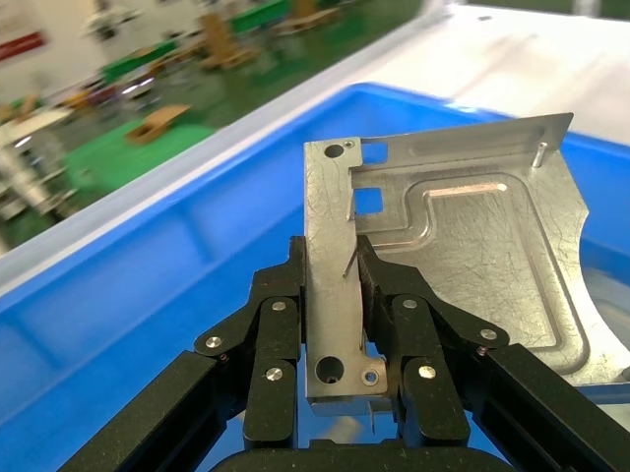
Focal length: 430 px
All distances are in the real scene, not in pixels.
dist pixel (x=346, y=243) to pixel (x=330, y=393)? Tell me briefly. distance from pixel (x=346, y=243) to pixel (x=330, y=393) is roughly 5.5 cm
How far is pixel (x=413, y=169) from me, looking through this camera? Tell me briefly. The depth of pixel (x=413, y=169) is 20.2 cm.
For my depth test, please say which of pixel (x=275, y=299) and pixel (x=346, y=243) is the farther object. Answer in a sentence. Of pixel (x=275, y=299) and pixel (x=346, y=243), the one farther from the camera is pixel (x=346, y=243).
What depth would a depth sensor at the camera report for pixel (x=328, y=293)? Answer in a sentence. In this image, the depth of pixel (x=328, y=293) is roughly 15.1 cm.
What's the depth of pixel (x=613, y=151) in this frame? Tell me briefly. The range from the camera to pixel (x=613, y=151) is 26.2 cm.
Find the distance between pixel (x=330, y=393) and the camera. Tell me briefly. The camera sees pixel (x=330, y=393) at a depth of 13.2 cm.
